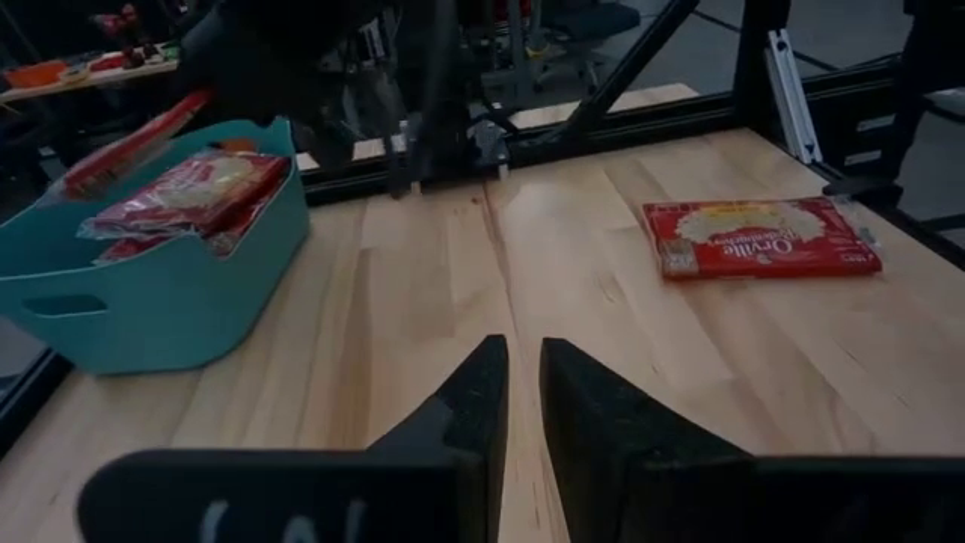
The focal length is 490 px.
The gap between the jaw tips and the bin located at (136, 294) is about thirty-three centimetres.
